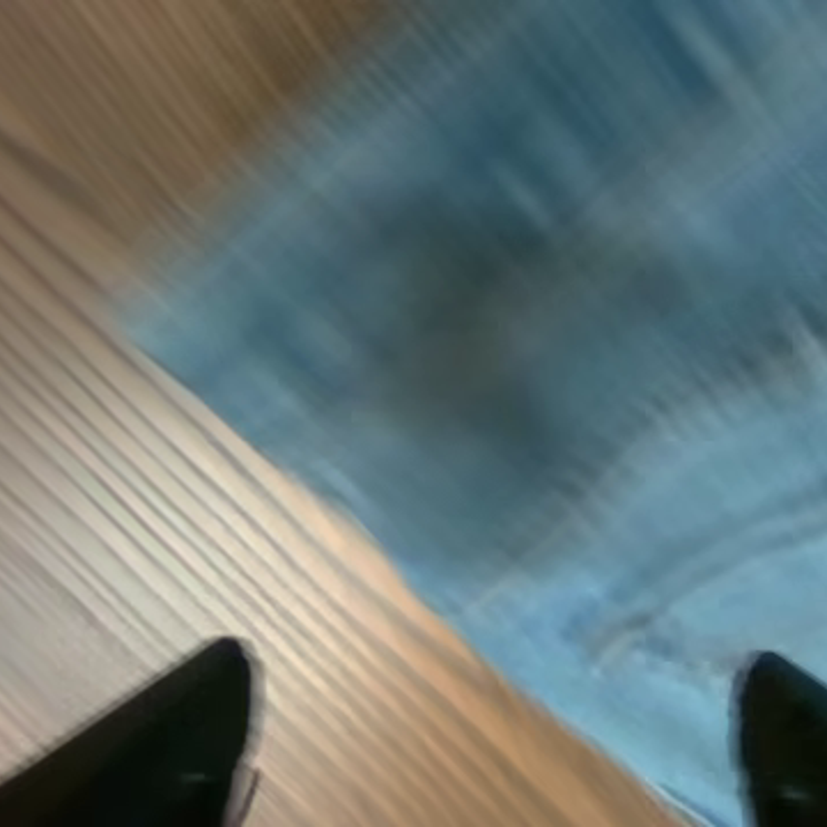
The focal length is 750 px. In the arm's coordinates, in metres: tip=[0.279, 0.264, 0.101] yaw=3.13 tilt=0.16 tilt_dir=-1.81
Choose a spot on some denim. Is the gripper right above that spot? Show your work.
Denim: at (699, 297)
Going straight down, the gripper lands at: (484, 419)
Error right in the picture ≈ 0.055 m
Error up in the picture ≈ 0.033 m
Picture right, in the arm's axes = (cos(yaw), sin(yaw)) = (cos(3.13), sin(3.13)) = (-1.000, 0.012)
Picture up, in the arm's axes = (-sin(yaw), cos(yaw)) = (-0.012, -1.000)
Move = error right · picture right + error up · picture up = 0.055 · (-1.000, 0.012) + 0.033 · (-0.012, -1.000) = (-0.055, -0.032) m
Target = tip + move = (0.279, 0.264) + (-0.055, -0.032) = (0.224, 0.232) m
Distance to move = √((-0.055)² + (-0.032)²) = 0.064 m
Lined up (within 0.02 m)? 0.064 ≥ 0.02, so no
